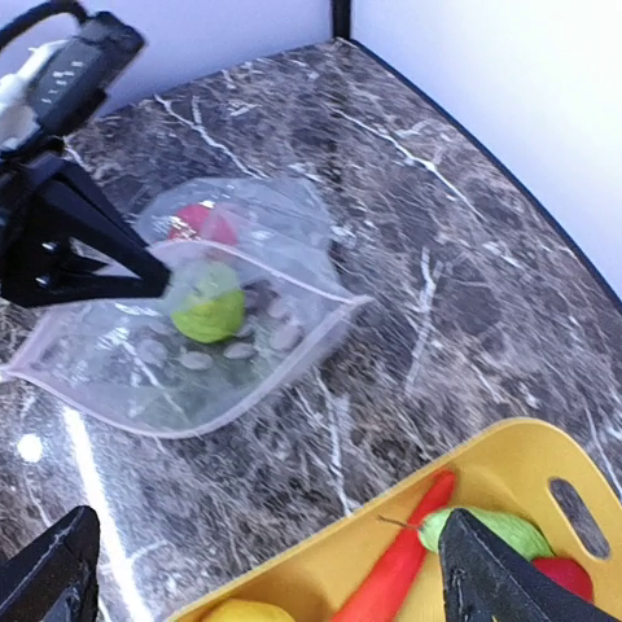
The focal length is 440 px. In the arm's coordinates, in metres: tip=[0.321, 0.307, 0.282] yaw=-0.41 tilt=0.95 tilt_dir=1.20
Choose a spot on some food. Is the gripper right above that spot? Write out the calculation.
Food: pixel (516, 530)
Going straight down, the gripper lands at: (292, 536)
Error right in the picture ≈ 0.173 m
Error up in the picture ≈ -0.013 m
Picture right, in the arm's axes = (cos(yaw), sin(yaw)) = (cos(-0.41), sin(-0.41)) = (0.917, -0.399)
Picture up, in the arm's axes = (-sin(yaw), cos(yaw)) = (0.399, 0.917)
Move = error right × picture right + error up × picture up = 0.173 × (0.917, -0.399) + (-0.013) × (0.399, 0.917) = (0.153, -0.081) m
New position = tip + move = (0.321, 0.307) + (0.153, -0.081) = (0.474, 0.226) m
Length of the move = √(0.153² + (-0.081)²) = 0.173 m
Lined up (within 0.02 m)? 0.173 ≥ 0.02, so no
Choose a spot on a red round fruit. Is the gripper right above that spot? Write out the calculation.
Red round fruit: pixel (564, 570)
Going straight down, the gripper lands at: (292, 536)
Error right in the picture ≈ 0.204 m
Error up in the picture ≈ -0.052 m
Picture right, in the arm's axes = (cos(yaw), sin(yaw)) = (cos(-0.41), sin(-0.41)) = (0.917, -0.399)
Picture up, in the arm's axes = (-sin(yaw), cos(yaw)) = (0.399, 0.917)
Move = error right × picture right + error up × picture up = 0.204 × (0.917, -0.399) + (-0.052) × (0.399, 0.917) = (0.166, -0.129) m
New position = tip + move = (0.321, 0.307) + (0.166, -0.129) = (0.487, 0.178) m
Length of the move = √(0.166² + (-0.129)²) = 0.210 m
Lined up (within 0.02 m)? 0.210 ≥ 0.02, so no
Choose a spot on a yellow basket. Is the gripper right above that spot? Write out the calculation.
Yellow basket: pixel (507, 465)
Going straight down, the gripper lands at: (292, 536)
Error right in the picture ≈ 0.168 m
Error up in the picture ≈ 0.038 m
Picture right, in the arm's axes = (cos(yaw), sin(yaw)) = (cos(-0.41), sin(-0.41)) = (0.917, -0.399)
Picture up, in the arm's axes = (-sin(yaw), cos(yaw)) = (0.399, 0.917)
Move = error right × picture right + error up × picture up = 0.168 × (0.917, -0.399) + 0.038 × (0.399, 0.917) = (0.169, -0.032) m
New position = tip + move = (0.321, 0.307) + (0.169, -0.032) = (0.490, 0.275) m
Length of the move = √(0.169² + (-0.032)²) = 0.172 m
Lined up (within 0.02 m)? 0.172 ≥ 0.02, so no
